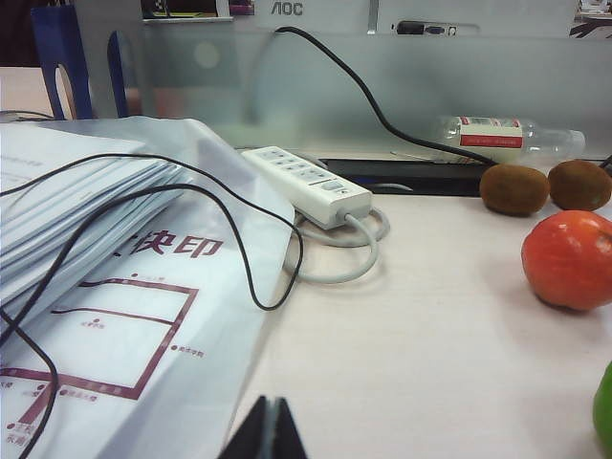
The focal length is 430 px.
**Question:** How far are the surface at (311, 400) and the surface at (40, 276) from each other? No need to be exact.
**Answer:** A string stretched from the surface at (311, 400) to the surface at (40, 276) would measure 8 inches.

**Question:** Give me the depth of the surface at (40, 276). No need to be exact.
**Answer:** The estimated depth of the surface at (40, 276) from the camera is 11 inches.

**Question:** Is it the surface at (36, 413) or the surface at (311, 400) that's farther from the camera?
**Answer:** In terms of distance to the camera, between the surface at (36, 413) and the surface at (311, 400) the larger belongs to the surface at (311, 400).

**Question:** Estimate the distance from the camera to the surface at (560, 322). No need to be exact.
**Answer:** The surface at (560, 322) is at a depth of 13 inches.

**Question:** Let me check the distance from the surface at (560, 322) to the surface at (130, 241). No need to be exact.
**Answer:** The direct distance between the surface at (560, 322) and the surface at (130, 241) works out to 14 inches.

